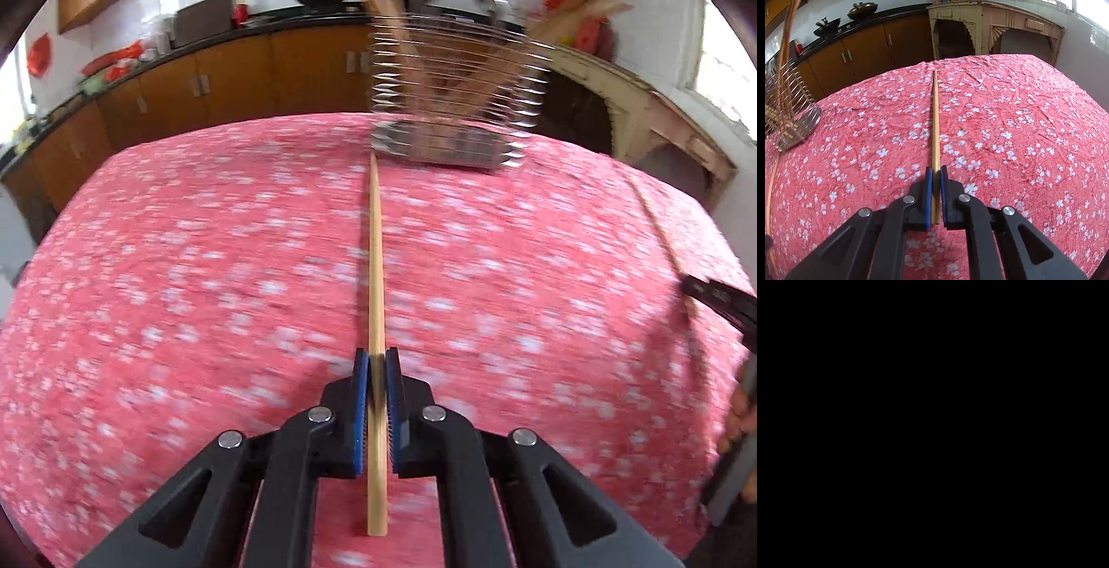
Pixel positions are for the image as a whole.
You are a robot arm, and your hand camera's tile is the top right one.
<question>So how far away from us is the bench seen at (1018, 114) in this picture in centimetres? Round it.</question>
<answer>roughly 17 centimeters</answer>
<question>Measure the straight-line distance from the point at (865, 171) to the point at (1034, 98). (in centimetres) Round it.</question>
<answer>roughly 27 centimeters</answer>
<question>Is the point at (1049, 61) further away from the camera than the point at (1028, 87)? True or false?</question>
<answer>true</answer>
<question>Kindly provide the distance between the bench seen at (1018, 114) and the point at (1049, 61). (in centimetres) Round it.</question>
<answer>roughly 105 centimeters</answer>
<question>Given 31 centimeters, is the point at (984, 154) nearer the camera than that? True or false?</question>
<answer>true</answer>
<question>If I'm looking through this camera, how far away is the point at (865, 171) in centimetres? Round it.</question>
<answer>roughly 13 centimeters</answer>
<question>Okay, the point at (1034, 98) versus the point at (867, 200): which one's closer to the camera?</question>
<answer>the point at (867, 200)</answer>
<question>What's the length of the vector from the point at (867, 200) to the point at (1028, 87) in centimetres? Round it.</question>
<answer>roughly 30 centimeters</answer>
